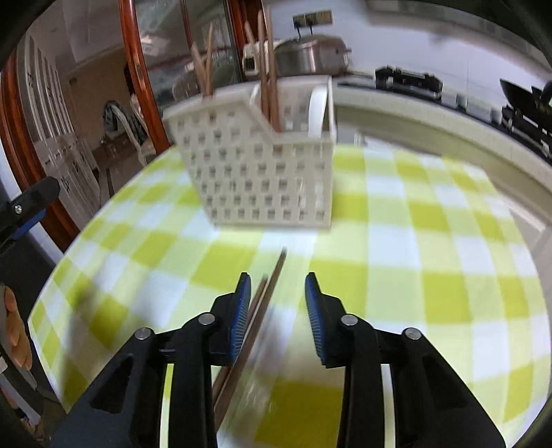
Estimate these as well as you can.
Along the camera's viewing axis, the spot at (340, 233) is 0.22 metres out.
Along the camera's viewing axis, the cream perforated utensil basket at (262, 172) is 0.19 metres out.
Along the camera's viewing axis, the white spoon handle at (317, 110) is 0.18 metres out.
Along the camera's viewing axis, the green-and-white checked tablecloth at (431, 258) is 0.18 metres out.
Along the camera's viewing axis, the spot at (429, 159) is 0.32 metres out.
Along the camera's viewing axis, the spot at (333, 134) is 0.15 metres out.
